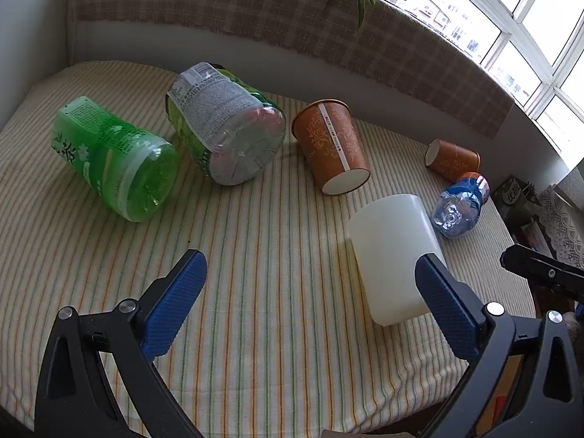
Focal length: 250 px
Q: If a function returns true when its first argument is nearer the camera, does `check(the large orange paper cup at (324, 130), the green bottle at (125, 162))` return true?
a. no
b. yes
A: a
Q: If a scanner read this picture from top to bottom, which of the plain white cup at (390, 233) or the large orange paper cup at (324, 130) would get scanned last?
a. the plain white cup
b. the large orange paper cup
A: a
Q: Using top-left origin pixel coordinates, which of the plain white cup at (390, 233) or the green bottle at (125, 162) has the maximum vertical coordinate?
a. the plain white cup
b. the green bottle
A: a
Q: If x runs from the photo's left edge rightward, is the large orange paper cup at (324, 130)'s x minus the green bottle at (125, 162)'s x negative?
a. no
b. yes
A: a
